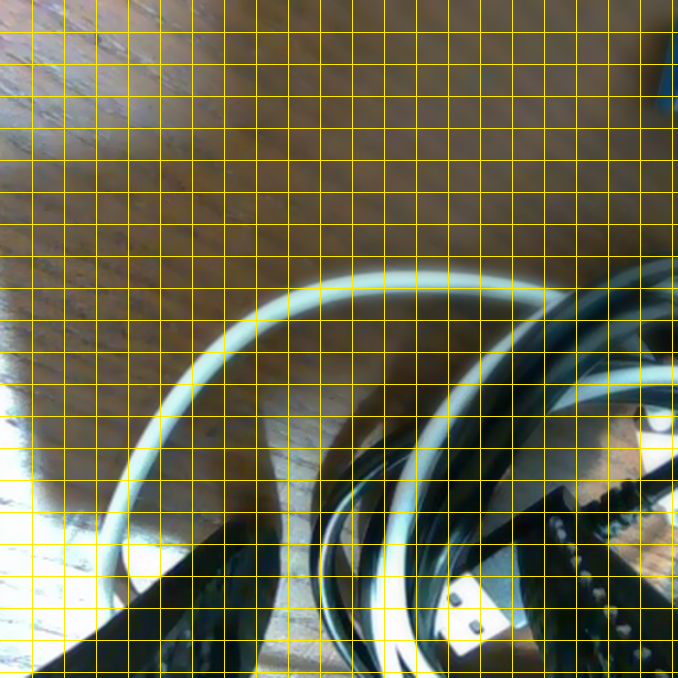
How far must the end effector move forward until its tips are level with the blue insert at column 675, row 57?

About 1.9 cm.

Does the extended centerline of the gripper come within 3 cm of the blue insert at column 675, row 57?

No.

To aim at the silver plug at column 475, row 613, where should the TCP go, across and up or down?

Right by 1.4 cm and down by 1.4 cm.

